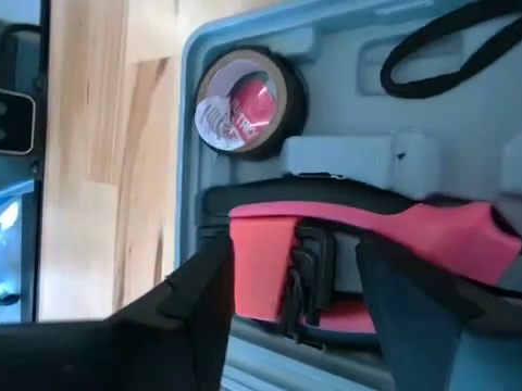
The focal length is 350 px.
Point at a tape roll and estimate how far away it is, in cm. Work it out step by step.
Pixel: (248, 118)
Endpoints: (196, 103), (306, 103)
Apparent span = 306 - 196 = 110 px
True span: about 4.3 cm
Depth = focal length * true span / apparent span = 350 * 4.3 / 110 = 13.7 cm
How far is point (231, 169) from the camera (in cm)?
14.7
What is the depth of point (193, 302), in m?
0.065
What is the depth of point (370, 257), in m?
0.095
